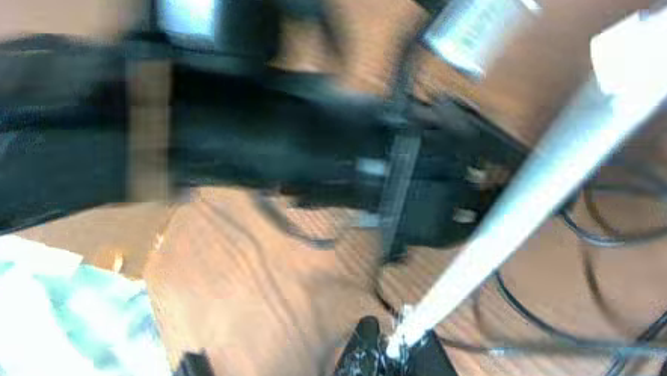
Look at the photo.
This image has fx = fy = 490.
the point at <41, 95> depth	7 in
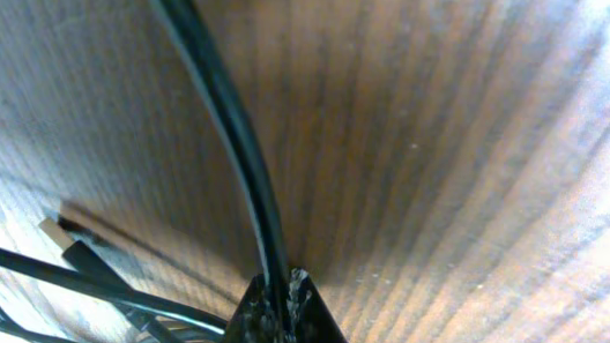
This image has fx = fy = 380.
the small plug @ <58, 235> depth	5 in
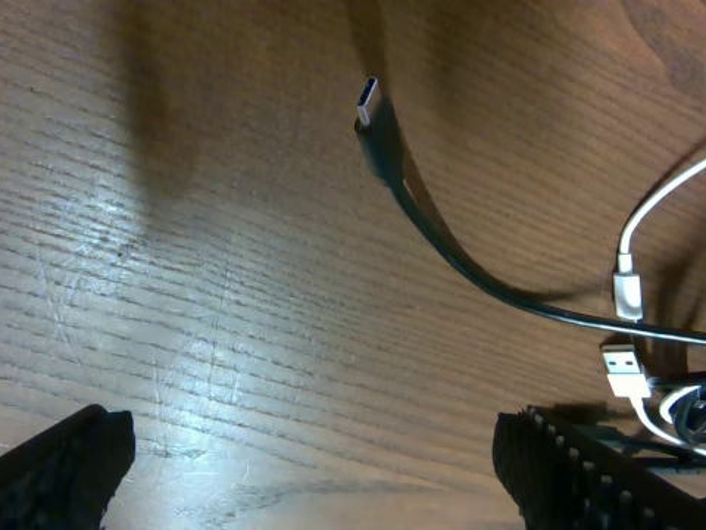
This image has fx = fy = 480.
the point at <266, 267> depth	6 in
